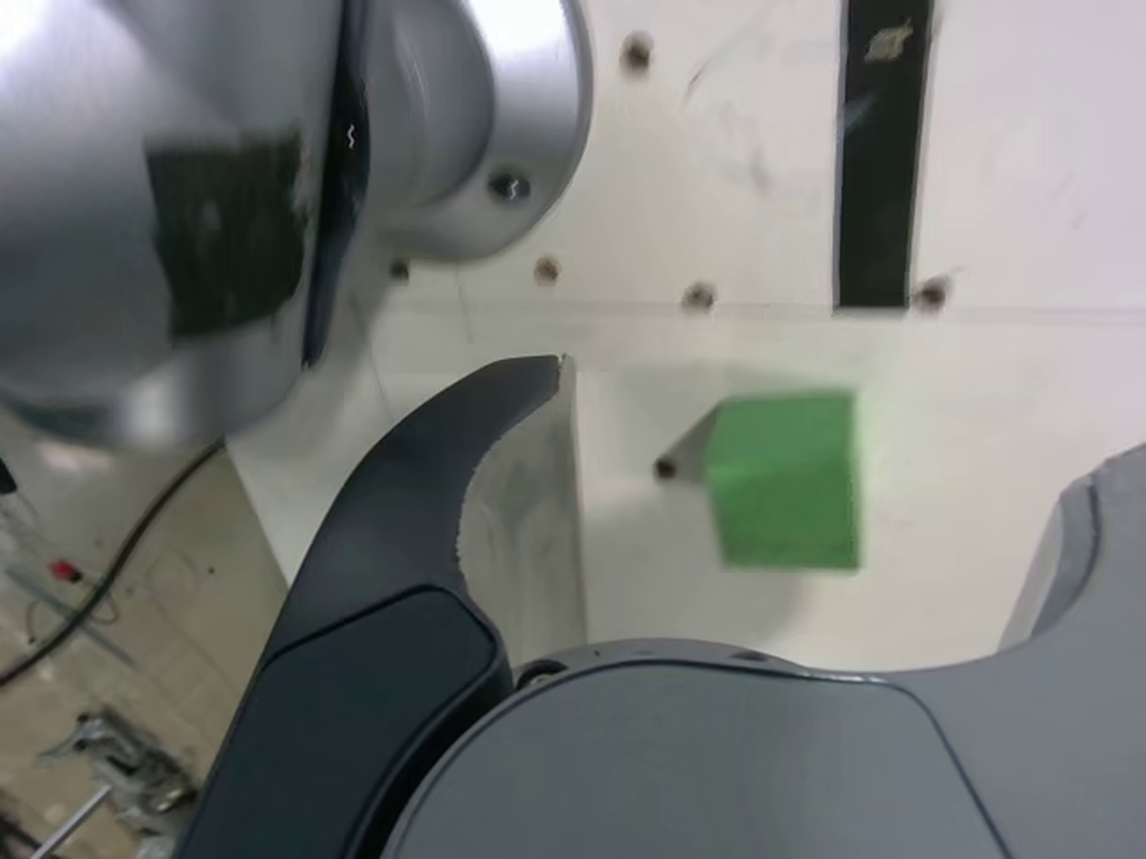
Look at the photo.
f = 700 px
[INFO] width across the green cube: 1.6in
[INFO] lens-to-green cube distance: 7.7in
